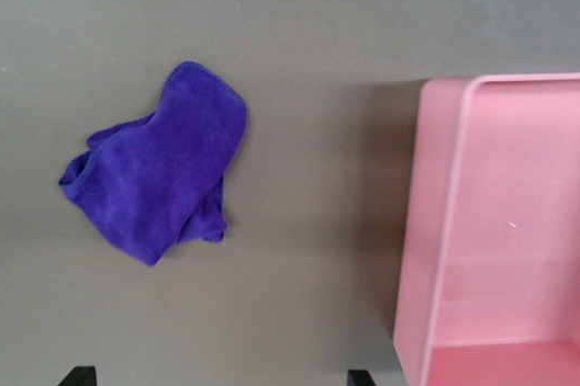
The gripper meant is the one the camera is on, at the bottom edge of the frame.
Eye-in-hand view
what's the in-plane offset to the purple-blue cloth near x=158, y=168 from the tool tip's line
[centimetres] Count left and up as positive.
(7.1, 8.3)
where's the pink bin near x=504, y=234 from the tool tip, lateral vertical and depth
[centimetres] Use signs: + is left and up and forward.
(-27.7, 1.5, 28.2)
